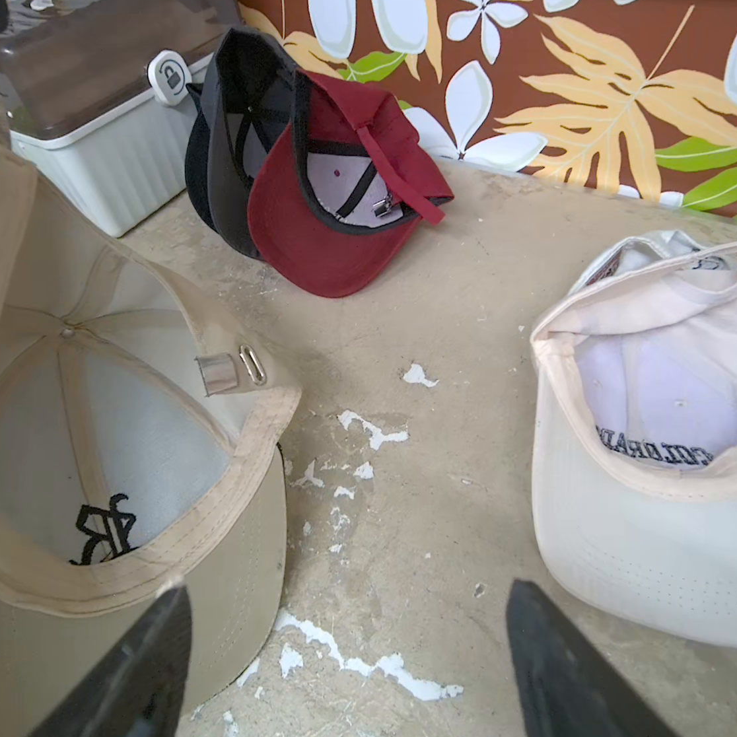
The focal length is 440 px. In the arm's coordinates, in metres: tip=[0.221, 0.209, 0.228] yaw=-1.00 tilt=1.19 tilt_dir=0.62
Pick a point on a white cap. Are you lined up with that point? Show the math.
White cap: at (712, 361)
Going straight down, the gripper lands at: (394, 718)
Error right in the image ~ 0.259 m
Error up in the image ~ 0.202 m
Image right, in the arm's axes = (cos(yaw), sin(yaw)) = (cos(-1.00), sin(-1.00)) = (0.540, -0.841)
Image up, in the arm's axes = (-sin(yaw), cos(yaw)) = (0.841, 0.540)
Move = error right * image right + error up * image up = 0.259 * (0.540, -0.841) + 0.202 * (0.841, 0.540) = (0.310, -0.109) m
New position = tip + move = (0.221, 0.209) + (0.310, -0.109) = (0.531, 0.100) m
Length of the move = sqrt(0.310**2 + (-0.109)**2) = 0.329 m
Lined up (within 0.02 m)? 0.329 >= 0.02, so no
